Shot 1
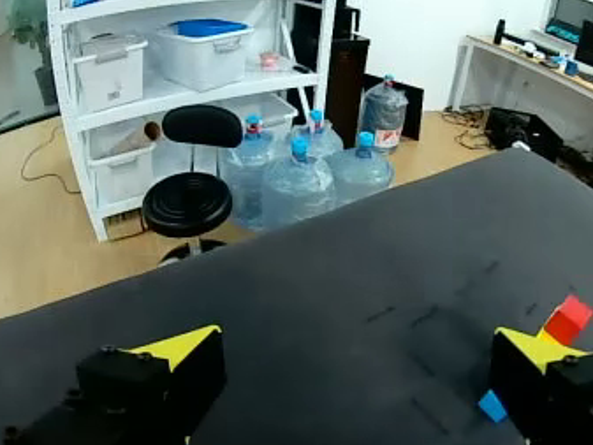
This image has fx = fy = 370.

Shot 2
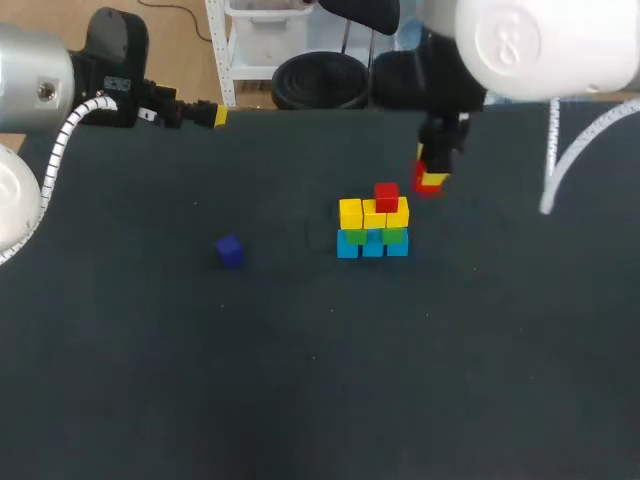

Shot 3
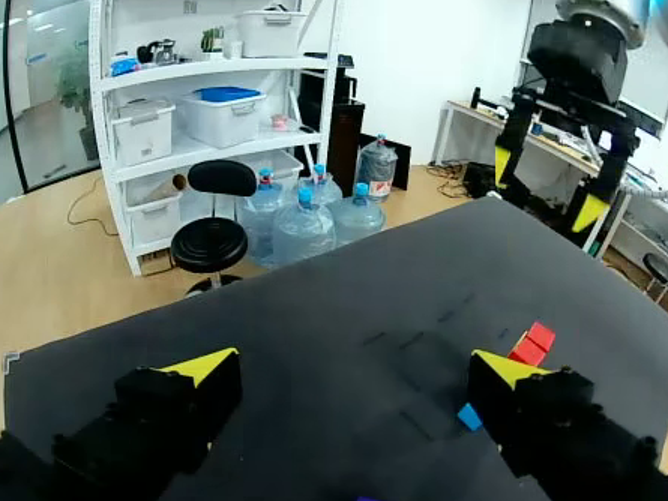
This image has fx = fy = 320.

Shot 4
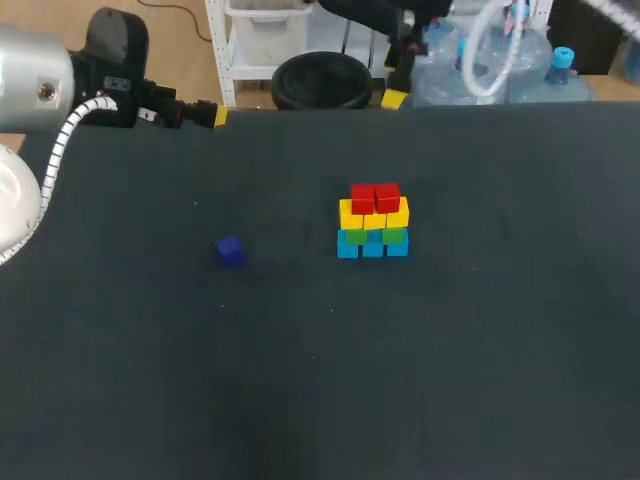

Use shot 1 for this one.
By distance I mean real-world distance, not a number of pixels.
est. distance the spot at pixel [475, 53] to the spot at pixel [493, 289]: 2.677 m
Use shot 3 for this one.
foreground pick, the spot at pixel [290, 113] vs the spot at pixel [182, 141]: The spot at pixel [182, 141]
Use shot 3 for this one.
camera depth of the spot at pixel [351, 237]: 1.388 m
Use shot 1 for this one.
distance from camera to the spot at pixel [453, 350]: 0.362 m
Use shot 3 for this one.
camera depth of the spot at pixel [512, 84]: 2.533 m
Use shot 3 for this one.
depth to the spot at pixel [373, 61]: 1.922 m
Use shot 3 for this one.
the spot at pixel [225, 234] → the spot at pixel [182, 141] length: 0.595 m
